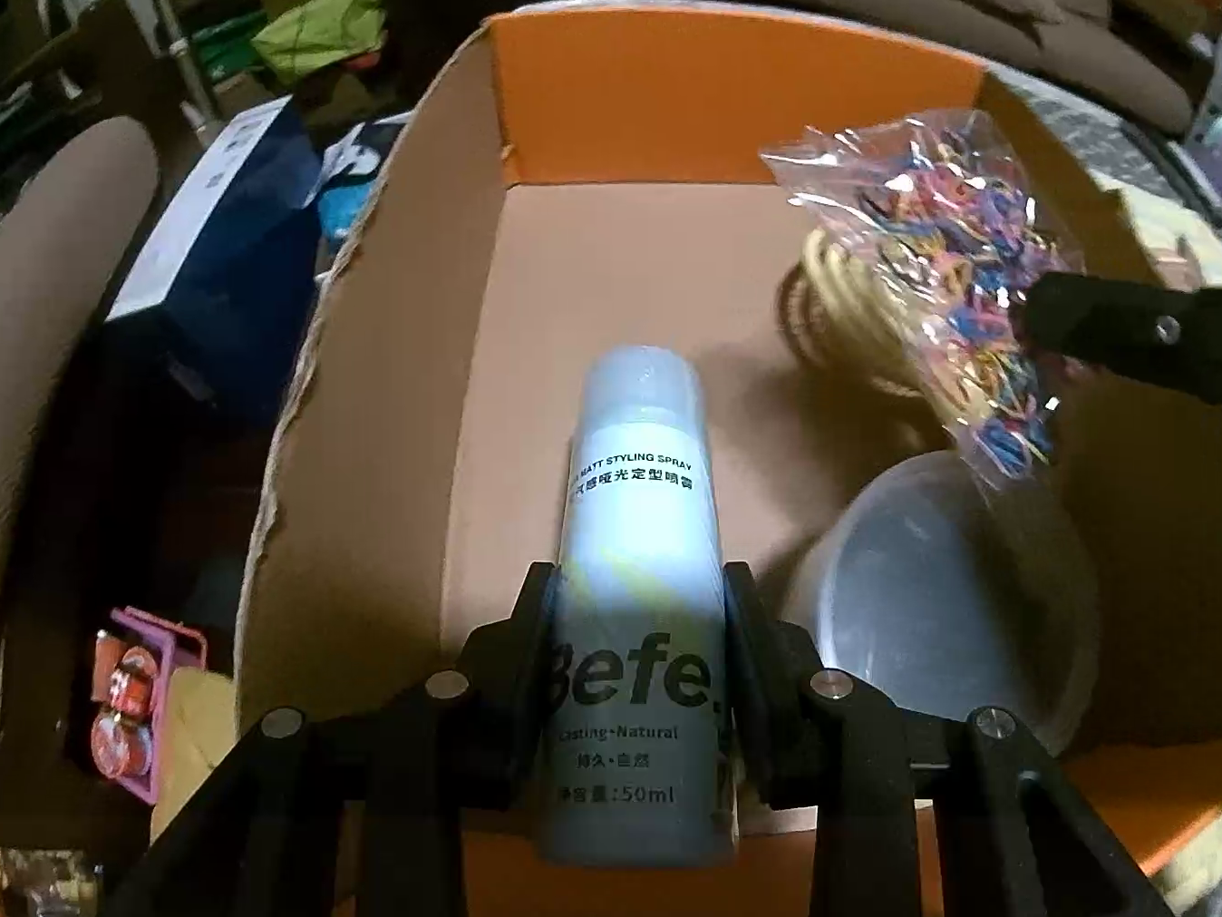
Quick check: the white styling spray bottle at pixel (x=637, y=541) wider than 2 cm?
yep
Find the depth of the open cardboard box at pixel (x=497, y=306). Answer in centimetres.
Looks like 21.8 cm.
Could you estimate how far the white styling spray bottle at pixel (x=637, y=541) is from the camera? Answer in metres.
Estimated at 0.105 m.
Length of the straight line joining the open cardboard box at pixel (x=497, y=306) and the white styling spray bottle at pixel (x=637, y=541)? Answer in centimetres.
Estimated: 14.6 cm.
